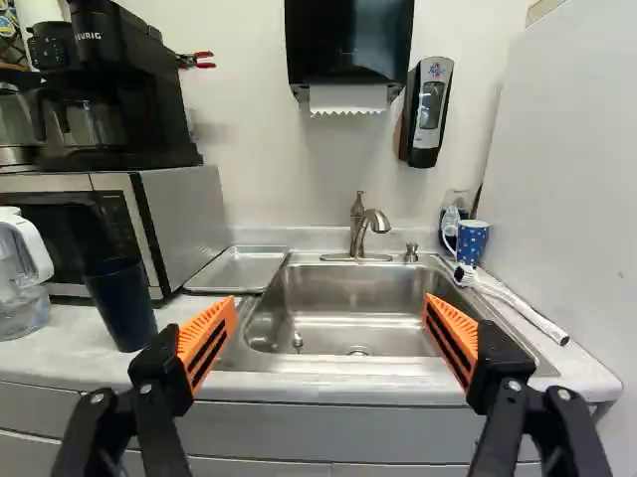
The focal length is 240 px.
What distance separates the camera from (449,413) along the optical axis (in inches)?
15.19

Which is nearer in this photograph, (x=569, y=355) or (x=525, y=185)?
(x=569, y=355)

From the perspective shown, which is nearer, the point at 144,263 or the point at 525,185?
the point at 144,263

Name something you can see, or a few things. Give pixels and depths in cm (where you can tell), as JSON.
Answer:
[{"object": "microwave", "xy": [110, 224], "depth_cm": 50.1}, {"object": "sink", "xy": [348, 303], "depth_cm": 84.3}, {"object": "blue dotted mug", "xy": [473, 241], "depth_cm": 74.3}, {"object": "faucet", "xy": [364, 225]}, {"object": "counter", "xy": [60, 343], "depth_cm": 47.1}, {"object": "shallow metal tray", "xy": [240, 269], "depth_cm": 77.0}]

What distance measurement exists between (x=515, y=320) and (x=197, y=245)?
0.840m

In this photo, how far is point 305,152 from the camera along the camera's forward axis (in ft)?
2.734

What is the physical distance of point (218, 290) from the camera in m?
0.635

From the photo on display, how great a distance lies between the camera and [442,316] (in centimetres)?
15.1

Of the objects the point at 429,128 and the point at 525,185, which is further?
the point at 429,128

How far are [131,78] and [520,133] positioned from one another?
0.964 meters

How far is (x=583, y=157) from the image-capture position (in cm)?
45.0

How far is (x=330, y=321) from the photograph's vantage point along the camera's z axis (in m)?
0.830

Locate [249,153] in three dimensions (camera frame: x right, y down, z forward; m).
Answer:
(-0.282, -0.348, 0.840)

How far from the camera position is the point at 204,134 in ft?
2.702

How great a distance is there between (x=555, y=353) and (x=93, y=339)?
917 millimetres

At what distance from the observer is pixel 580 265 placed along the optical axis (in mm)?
458

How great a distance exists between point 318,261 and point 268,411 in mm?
501

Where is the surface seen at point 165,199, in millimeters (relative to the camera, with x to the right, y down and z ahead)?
(-386, -124, 559)
